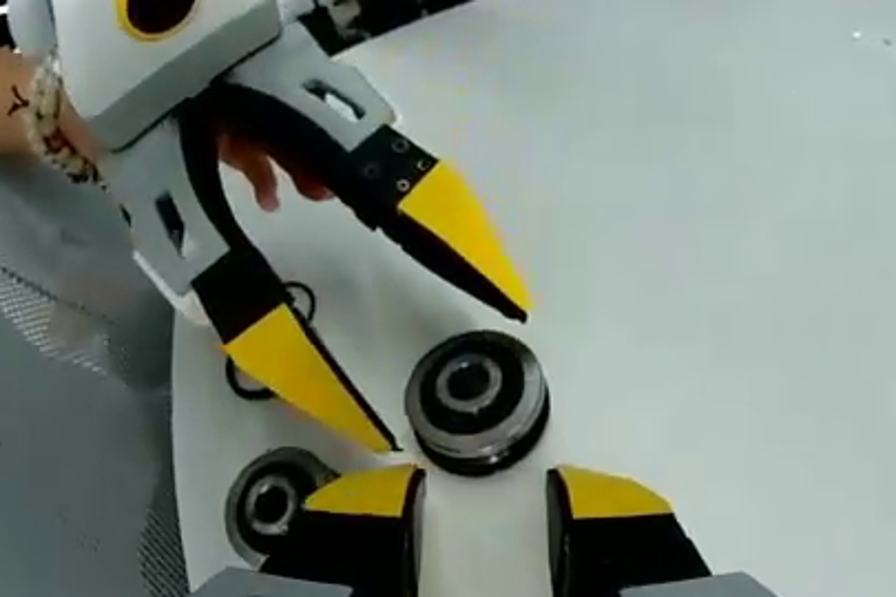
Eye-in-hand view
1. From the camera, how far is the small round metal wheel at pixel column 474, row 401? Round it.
12 cm
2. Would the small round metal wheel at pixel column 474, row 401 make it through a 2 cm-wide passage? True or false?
false
